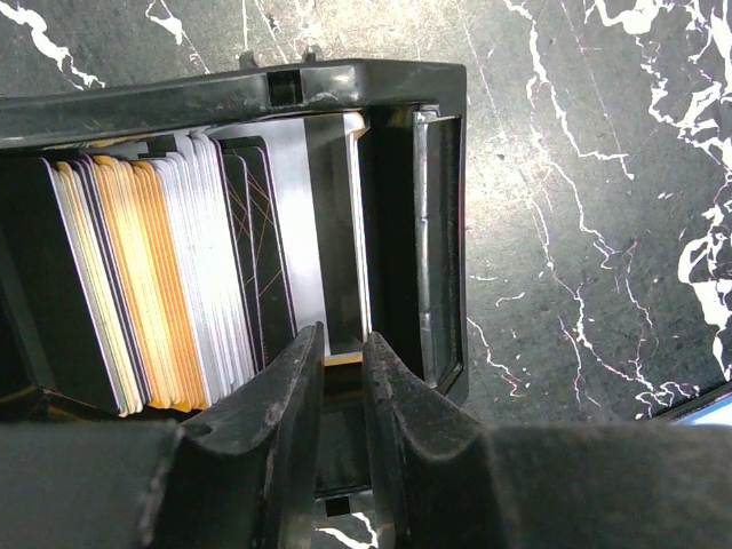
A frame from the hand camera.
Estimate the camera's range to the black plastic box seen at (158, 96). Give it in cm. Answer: 9.9cm from the camera.
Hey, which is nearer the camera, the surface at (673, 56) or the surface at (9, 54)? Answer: The surface at (9, 54), by the look of it.
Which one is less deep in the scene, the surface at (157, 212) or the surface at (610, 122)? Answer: The surface at (157, 212) sits closer.
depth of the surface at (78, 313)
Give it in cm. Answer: It's roughly 15.5cm from the lens.
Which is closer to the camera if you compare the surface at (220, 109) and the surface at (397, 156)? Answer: The surface at (220, 109).
